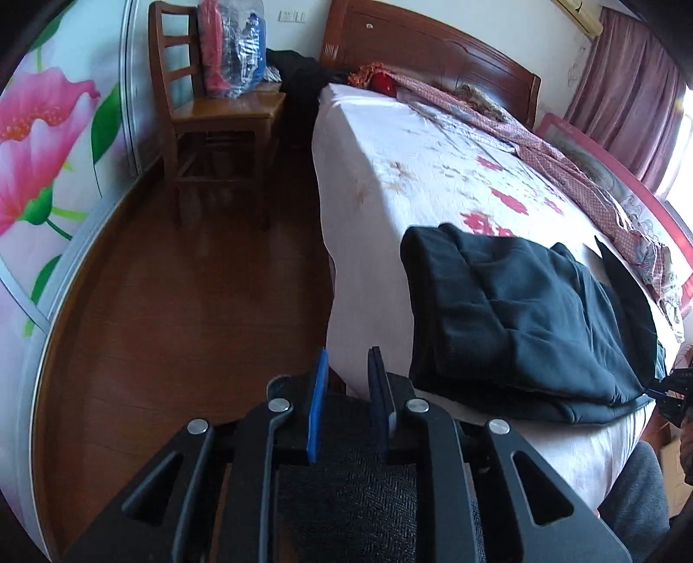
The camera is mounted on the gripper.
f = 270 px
The picture puts the bed at pixel (368, 208) at a depth of 0.320m.
Of pixel (162, 253) and pixel (424, 209), nearest the camera position is pixel (424, 209).
From where the picture was taken, the brown wood floor at pixel (173, 303) is about 0.682m away.
Of pixel (161, 367) and pixel (409, 350), the more remote from the camera is pixel (161, 367).
In camera coordinates, pixel (496, 228) has a depth of 0.335m.
Pixel (261, 151) has a depth from the camera of 0.658m.
The distance from the camera to pixel (173, 244) comes out to 0.813m.
